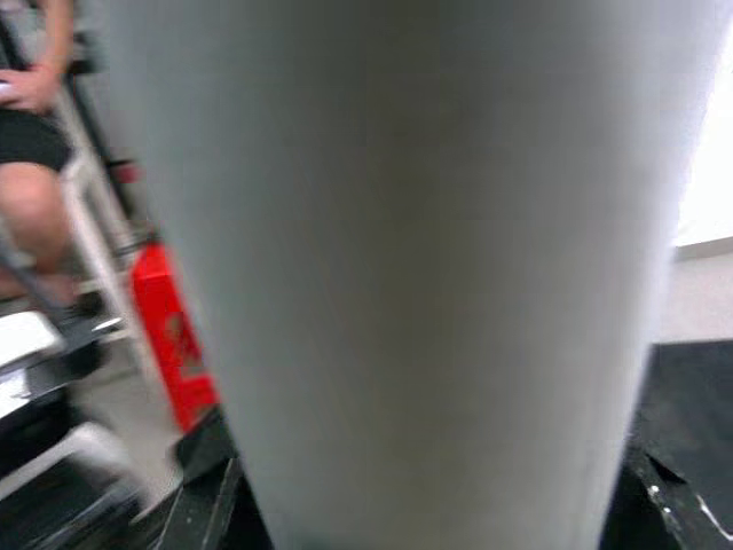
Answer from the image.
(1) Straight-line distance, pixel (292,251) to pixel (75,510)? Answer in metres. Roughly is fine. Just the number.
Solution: 0.23
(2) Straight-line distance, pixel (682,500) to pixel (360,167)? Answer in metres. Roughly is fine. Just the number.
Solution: 0.06
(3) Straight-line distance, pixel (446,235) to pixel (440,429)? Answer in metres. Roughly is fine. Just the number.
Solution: 0.02
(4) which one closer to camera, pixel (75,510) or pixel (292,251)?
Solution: pixel (292,251)
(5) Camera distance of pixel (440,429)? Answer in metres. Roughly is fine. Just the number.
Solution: 0.05
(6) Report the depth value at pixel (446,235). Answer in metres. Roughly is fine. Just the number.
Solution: 0.04
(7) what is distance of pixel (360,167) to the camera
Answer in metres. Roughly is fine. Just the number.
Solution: 0.04
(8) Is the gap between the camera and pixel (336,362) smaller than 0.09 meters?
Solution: yes
